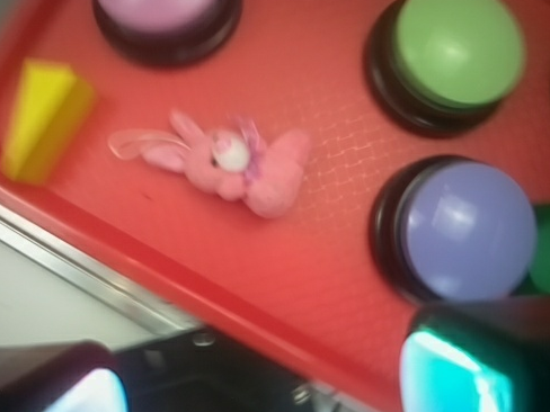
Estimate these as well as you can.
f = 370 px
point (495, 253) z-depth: 7 in.
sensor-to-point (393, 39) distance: 8 in.
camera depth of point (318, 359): 8 in.
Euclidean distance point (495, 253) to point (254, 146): 5 in.
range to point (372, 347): 8 in.
